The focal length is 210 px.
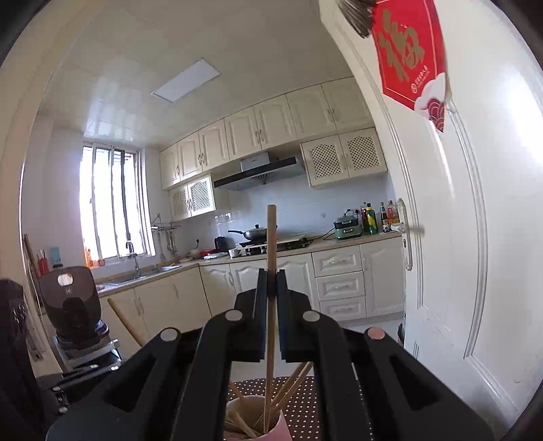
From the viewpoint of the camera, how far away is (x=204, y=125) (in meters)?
2.161

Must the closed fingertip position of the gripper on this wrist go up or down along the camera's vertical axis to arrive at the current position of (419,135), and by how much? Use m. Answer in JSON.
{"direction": "up", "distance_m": 0.247}

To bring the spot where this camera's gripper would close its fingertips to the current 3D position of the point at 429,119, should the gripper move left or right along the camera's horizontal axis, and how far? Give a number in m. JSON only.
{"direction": "right", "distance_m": 0.340}

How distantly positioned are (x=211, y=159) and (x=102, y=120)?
130.0 cm

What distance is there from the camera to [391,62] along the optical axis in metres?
0.351

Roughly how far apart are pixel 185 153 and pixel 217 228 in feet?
3.347

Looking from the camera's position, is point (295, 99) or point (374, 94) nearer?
point (374, 94)

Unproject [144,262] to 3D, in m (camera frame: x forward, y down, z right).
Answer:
(2.002, 0.444, -1.397)

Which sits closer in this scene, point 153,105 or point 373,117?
point 373,117

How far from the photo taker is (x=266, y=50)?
3.918 ft

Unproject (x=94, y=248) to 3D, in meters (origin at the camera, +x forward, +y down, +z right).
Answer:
(1.541, 0.261, -1.747)

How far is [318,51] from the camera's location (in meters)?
1.229

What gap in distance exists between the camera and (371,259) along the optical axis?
148.9 centimetres

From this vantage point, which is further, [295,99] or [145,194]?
[145,194]

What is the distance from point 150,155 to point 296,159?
189.9 cm

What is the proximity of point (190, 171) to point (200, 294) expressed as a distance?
1375 mm

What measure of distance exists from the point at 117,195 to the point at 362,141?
2610 millimetres

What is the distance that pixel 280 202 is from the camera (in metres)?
2.270

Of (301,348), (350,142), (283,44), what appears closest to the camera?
(301,348)

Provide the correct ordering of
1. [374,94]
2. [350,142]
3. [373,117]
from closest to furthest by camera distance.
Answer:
[374,94] → [373,117] → [350,142]

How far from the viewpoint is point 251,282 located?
188.5cm

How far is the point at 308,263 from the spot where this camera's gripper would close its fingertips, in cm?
161.2

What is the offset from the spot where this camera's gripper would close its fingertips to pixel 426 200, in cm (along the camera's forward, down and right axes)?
(31.0, -9.3, 40.8)

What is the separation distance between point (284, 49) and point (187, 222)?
238.6cm

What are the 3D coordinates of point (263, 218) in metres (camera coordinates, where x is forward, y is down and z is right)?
(2.349, -0.042, -0.078)

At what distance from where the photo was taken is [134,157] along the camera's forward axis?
2.196 m

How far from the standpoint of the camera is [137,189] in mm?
2189
